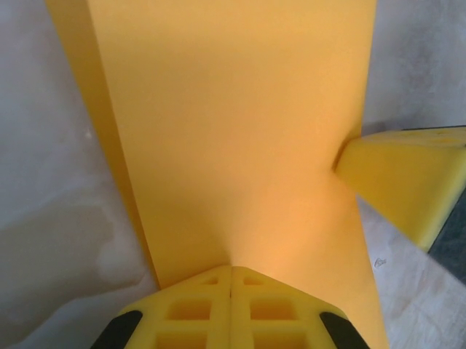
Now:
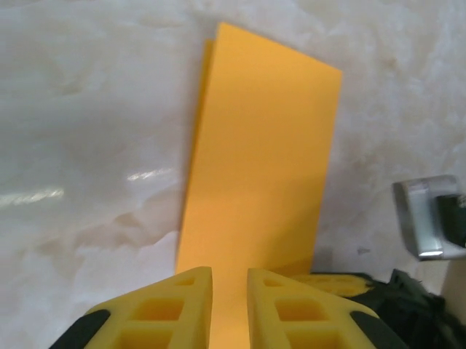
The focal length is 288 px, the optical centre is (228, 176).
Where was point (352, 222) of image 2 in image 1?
[374, 227]
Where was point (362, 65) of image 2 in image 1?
out of view
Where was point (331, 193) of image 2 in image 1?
hidden
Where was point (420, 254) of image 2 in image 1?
moved
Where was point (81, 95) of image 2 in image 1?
out of view
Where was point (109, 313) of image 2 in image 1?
on the gripper
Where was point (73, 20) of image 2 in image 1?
out of view
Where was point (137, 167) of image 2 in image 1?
out of view
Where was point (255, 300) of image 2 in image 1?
on the gripper
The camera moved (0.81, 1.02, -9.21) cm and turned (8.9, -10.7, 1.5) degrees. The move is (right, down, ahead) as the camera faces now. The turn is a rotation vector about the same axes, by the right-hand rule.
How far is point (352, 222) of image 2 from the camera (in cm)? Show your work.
Same point in image 1: (374, 227)
Lens distortion: small
Corrected for the turn = (374, 227) rotated by (-8.9, 10.7, -1.5) degrees = (461, 280)
Parallax in x = 461 - 352 = 109 px
Pixels from centre = 461 - 228 = 233 px
Depth = (focal length · move right - pixels from centre · move ahead) / parallax = (288 · 0.81 - 233 · (-9.21)) / 109 = (233.28 - (-2145.93)) / 109 = 2379.21 / 109 = 21.8 cm
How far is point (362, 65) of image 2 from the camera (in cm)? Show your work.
Same point in image 1: out of view, so can't triangulate
Estimated depth ≈ 21.8 cm
